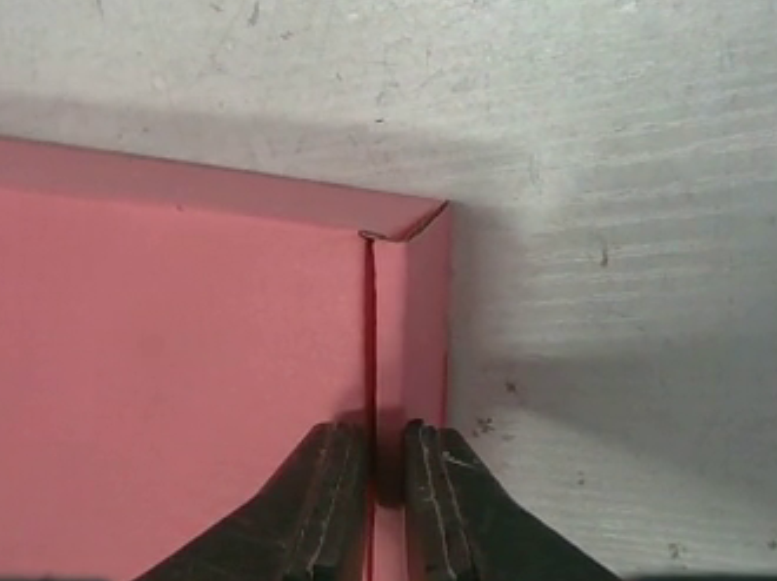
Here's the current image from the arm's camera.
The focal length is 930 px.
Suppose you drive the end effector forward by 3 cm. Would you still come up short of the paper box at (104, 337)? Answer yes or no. no
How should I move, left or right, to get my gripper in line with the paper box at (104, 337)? left
